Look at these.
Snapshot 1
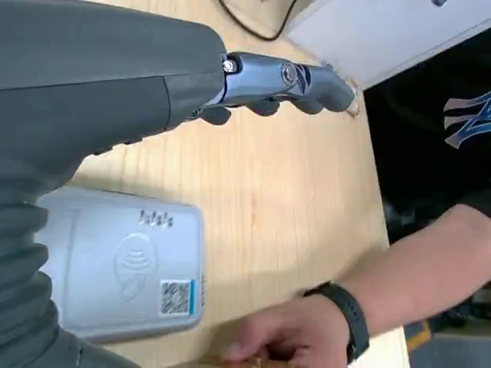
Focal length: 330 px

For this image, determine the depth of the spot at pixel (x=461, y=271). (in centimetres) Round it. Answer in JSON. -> {"answer_cm": 35}
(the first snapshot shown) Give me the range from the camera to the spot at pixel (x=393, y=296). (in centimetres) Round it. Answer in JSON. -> {"answer_cm": 33}
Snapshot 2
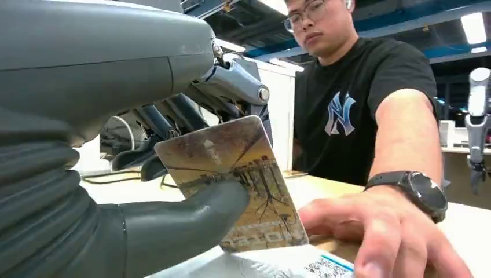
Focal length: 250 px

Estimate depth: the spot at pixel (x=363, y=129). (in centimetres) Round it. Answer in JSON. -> {"answer_cm": 60}
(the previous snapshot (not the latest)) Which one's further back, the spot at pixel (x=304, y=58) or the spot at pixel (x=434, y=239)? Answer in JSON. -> {"answer": "spot at pixel (x=304, y=58)"}
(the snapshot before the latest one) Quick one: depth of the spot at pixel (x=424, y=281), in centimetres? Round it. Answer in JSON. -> {"answer_cm": 34}
